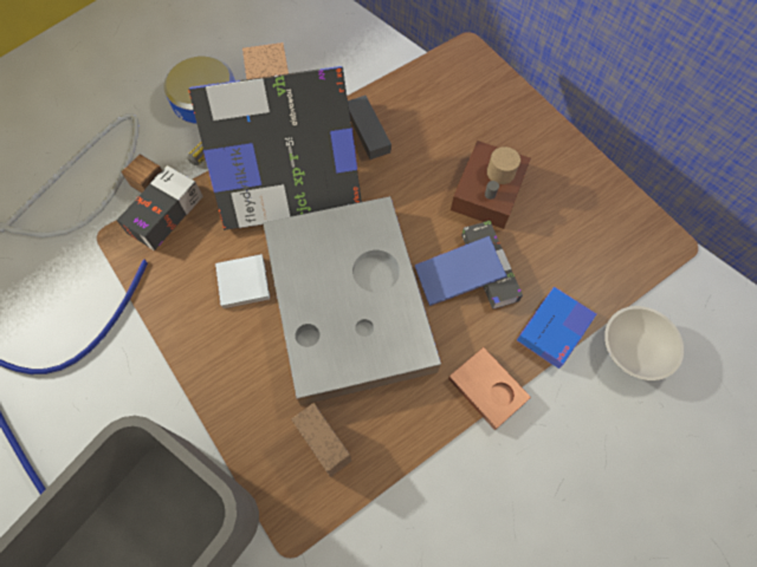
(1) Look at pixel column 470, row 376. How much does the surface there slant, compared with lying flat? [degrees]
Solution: 0
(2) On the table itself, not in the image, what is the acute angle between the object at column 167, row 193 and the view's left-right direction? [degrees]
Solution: 58
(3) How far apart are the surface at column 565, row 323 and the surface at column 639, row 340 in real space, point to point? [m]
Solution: 0.081
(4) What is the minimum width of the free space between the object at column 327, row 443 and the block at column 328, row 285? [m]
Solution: 0.011
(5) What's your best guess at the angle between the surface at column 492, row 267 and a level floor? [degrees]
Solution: 15
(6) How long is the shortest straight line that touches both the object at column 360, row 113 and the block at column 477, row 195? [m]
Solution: 0.093
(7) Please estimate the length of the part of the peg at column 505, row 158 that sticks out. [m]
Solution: 0.026
